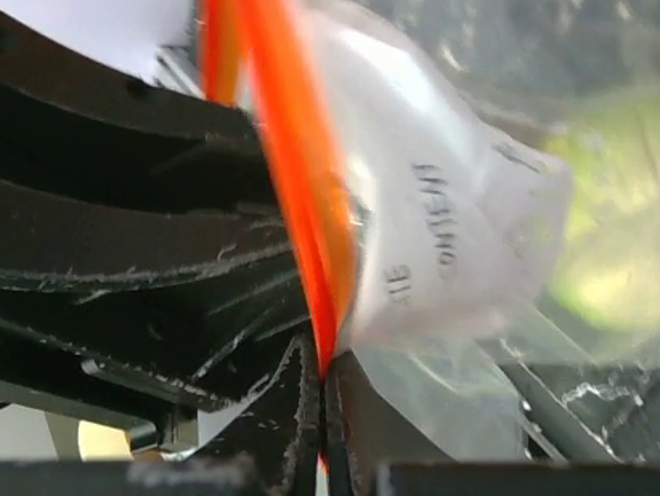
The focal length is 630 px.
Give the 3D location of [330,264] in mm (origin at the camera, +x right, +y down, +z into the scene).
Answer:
(0, 3, 124)

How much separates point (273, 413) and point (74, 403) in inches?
2.86

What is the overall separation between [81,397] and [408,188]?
0.089 m

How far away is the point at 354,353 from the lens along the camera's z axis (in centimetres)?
12.6

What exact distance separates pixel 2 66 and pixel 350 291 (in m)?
0.083

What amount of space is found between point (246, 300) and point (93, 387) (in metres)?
0.042

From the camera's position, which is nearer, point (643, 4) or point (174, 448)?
point (174, 448)

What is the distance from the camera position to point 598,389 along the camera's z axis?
33.9cm

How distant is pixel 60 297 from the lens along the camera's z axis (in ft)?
0.417

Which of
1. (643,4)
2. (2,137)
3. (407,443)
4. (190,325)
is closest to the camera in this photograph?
(407,443)

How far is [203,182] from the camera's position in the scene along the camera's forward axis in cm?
15.5

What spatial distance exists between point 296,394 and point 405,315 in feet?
0.127

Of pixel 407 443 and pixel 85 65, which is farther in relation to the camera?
pixel 85 65

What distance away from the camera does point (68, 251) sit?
117mm

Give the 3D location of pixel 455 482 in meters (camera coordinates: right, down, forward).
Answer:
(0.007, 0.013, 0.033)

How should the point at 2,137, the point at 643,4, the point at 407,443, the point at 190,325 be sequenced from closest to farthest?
1. the point at 407,443
2. the point at 2,137
3. the point at 190,325
4. the point at 643,4

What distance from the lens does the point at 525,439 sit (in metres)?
0.389

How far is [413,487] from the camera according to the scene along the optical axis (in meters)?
0.033

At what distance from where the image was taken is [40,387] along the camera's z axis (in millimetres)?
137

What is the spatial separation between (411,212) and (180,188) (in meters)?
0.059

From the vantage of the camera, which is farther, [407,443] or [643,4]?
[643,4]

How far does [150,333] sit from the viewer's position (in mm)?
145

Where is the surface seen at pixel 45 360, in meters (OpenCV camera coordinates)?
(-0.064, 0.025, 0.141)
